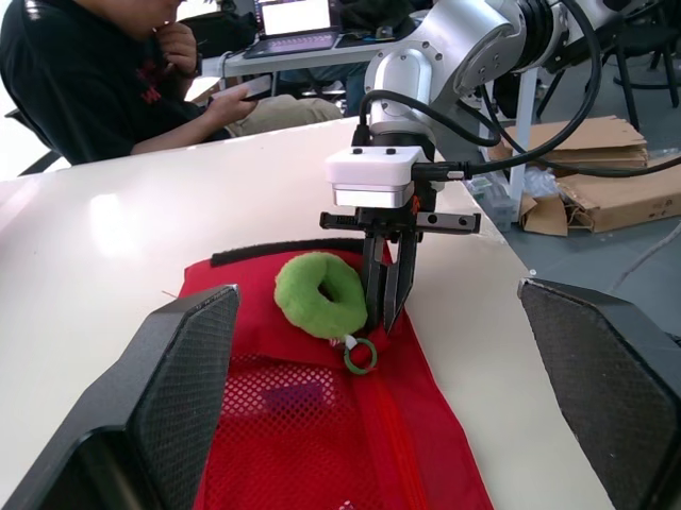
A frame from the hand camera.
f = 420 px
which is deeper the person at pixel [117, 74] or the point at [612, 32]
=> The person at pixel [117, 74] lies farther out.
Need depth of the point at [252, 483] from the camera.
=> Estimated at 22.0 cm.
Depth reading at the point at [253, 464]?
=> Around 22.7 cm.
